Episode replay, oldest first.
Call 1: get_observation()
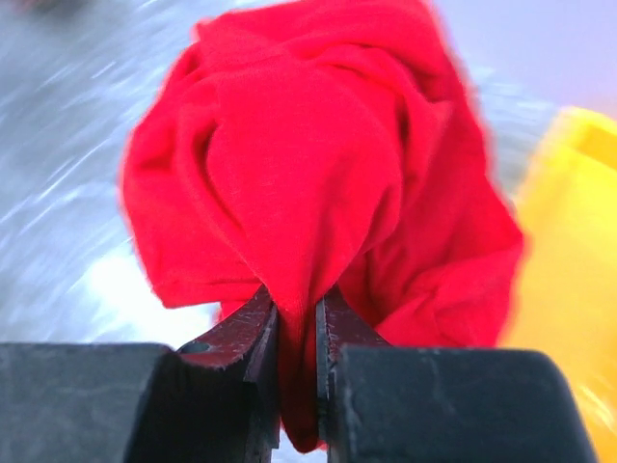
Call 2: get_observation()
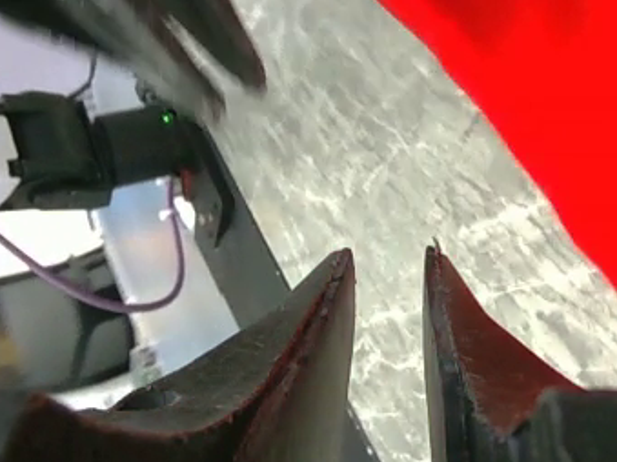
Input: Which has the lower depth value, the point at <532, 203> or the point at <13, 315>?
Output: point at <532, 203>
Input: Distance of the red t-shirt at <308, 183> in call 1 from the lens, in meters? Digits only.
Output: 0.112
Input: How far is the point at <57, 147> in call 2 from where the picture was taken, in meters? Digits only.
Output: 0.557
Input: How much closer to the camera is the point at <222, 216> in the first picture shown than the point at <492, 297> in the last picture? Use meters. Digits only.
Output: 0.183
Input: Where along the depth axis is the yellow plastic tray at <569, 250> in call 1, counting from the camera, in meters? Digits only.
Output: 0.484
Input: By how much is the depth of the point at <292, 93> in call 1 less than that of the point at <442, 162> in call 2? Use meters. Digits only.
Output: 0.184
